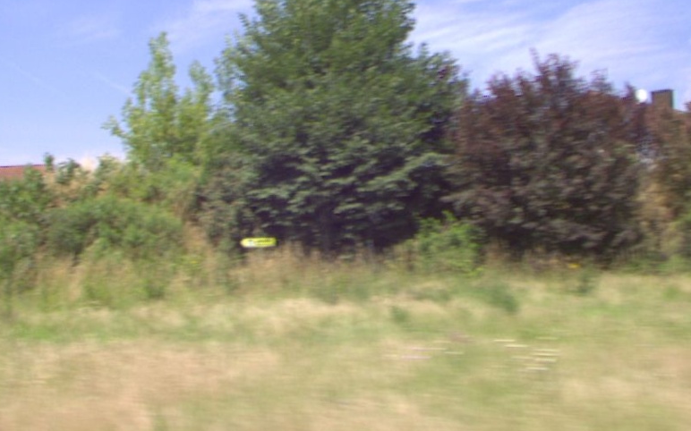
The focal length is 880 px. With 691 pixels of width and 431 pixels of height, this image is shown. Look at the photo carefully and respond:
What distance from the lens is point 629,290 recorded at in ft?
51.9

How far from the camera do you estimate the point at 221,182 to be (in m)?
22.2

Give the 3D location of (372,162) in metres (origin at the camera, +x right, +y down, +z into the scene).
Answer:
(0.60, -1.16, 20.20)

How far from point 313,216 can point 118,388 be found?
14375mm

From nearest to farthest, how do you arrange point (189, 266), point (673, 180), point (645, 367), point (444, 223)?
point (645, 367), point (189, 266), point (444, 223), point (673, 180)

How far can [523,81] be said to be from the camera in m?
20.2

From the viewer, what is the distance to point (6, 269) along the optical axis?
17.2 meters

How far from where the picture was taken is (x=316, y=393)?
6.25 meters

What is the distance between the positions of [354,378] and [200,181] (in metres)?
16.9

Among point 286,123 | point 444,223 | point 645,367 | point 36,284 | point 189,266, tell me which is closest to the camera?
point 645,367

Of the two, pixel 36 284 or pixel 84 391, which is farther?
pixel 36 284

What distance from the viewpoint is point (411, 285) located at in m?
17.7

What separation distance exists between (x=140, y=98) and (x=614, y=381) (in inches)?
847

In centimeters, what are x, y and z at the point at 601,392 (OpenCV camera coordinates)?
(168, 112, 586)

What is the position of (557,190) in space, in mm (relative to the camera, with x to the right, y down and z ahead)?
(4574, -496, 19405)

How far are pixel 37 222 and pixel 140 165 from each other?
10.9 ft

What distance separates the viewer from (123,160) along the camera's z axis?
80.4ft

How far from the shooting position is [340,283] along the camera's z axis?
16.2 meters

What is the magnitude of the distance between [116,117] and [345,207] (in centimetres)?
839

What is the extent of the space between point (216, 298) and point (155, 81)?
10.2 metres

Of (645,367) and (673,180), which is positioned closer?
(645,367)

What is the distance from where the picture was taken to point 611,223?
19.7 meters

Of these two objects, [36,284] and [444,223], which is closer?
[36,284]
